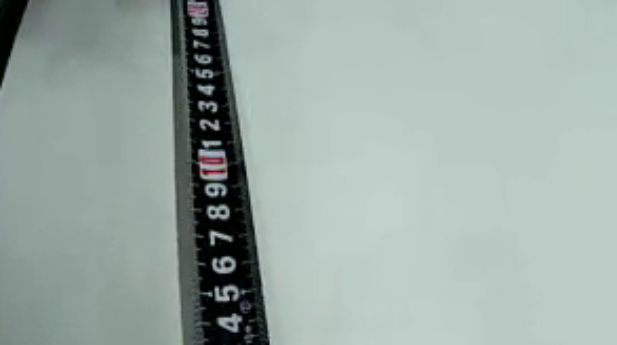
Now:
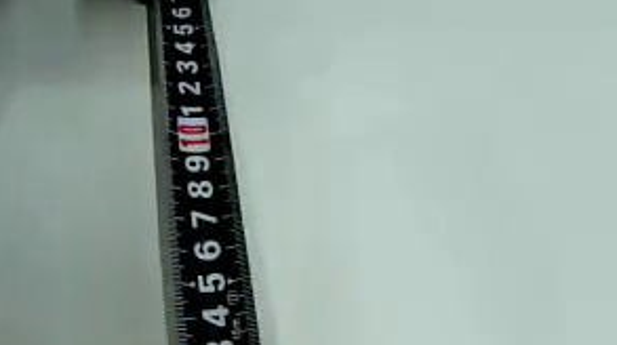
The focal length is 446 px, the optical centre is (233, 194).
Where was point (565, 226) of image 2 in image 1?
[514, 150]
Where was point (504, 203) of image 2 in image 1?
[456, 128]
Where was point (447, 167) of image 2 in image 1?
[406, 101]
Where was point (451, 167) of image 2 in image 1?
[410, 101]
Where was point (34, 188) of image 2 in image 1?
[76, 108]
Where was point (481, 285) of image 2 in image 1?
[440, 184]
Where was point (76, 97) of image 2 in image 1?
[115, 49]
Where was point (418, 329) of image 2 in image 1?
[387, 212]
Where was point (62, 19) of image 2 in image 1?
[104, 0]
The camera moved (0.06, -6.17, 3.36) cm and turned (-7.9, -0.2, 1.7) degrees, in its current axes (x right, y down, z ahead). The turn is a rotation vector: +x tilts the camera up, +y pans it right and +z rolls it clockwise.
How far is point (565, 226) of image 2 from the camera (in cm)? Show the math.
In image 1: (514, 150)
Lens distortion: too large to triangulate
Depth ≈ 14.1 cm
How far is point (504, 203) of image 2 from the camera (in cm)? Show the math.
In image 1: (456, 128)
Lens distortion: too large to triangulate
Depth ≈ 14.5 cm
